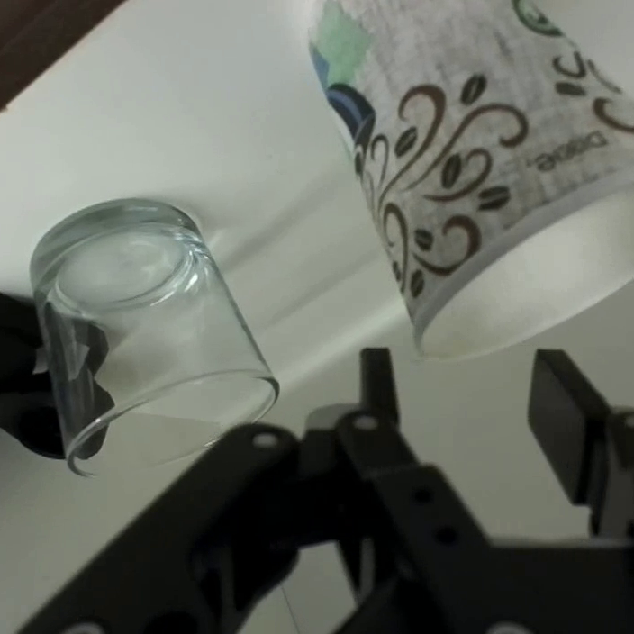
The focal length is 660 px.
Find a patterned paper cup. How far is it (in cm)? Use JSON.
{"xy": [507, 149], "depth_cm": 15.1}
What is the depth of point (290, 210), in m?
0.31
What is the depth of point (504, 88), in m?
0.16
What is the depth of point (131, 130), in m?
0.22
